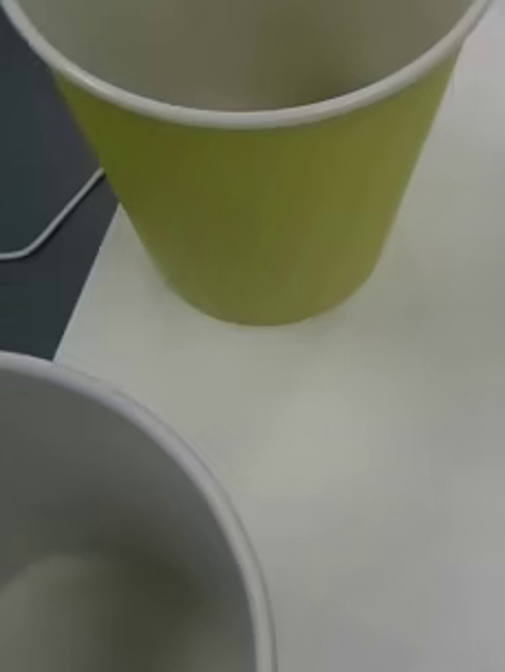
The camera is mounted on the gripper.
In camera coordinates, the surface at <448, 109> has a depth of 23.9 inches.
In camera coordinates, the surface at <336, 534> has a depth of 19.3 inches.
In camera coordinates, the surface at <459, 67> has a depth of 24.4 inches.
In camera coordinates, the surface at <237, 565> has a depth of 10.0 inches.
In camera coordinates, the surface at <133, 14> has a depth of 19.3 inches.
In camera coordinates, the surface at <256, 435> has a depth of 20.3 inches.
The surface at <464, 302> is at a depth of 21.6 inches.
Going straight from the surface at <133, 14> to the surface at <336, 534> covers 12.2 inches.
